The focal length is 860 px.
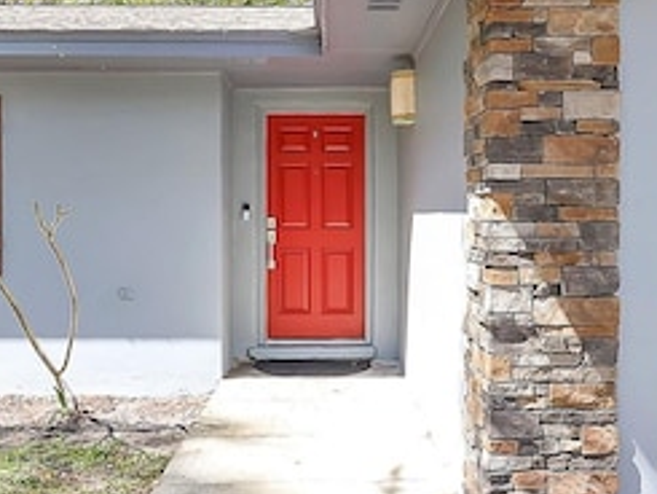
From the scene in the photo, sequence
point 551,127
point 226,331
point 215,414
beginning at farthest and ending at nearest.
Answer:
1. point 226,331
2. point 215,414
3. point 551,127

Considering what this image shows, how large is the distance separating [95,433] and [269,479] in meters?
1.47

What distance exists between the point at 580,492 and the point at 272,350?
4315mm

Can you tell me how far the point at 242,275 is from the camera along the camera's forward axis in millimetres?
6896

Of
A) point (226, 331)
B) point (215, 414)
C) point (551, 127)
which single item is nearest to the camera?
point (551, 127)

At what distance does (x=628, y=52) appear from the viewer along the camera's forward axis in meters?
2.85

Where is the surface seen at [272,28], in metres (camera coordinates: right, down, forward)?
(-0.35, -1.38, 5.43)

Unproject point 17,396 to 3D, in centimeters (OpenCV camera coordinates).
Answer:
(-213, 102, 595)

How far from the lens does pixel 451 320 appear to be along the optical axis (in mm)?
3803

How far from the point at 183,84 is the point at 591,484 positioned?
4.15m

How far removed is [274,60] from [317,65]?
1.55 feet

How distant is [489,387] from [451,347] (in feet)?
3.34

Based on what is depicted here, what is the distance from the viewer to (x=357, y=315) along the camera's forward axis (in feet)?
23.0

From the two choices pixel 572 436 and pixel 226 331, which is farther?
pixel 226 331

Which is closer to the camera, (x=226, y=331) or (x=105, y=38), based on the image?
(x=105, y=38)

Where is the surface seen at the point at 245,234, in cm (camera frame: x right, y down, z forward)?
(-66, -10, 690)

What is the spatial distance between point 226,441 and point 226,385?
134 cm

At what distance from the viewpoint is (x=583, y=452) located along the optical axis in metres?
2.81

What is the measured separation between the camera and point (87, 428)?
512 centimetres

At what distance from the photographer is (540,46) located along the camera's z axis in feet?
9.14

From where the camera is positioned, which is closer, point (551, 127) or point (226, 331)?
point (551, 127)

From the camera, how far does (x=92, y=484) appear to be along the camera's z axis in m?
4.07

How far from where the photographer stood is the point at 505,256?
281 centimetres
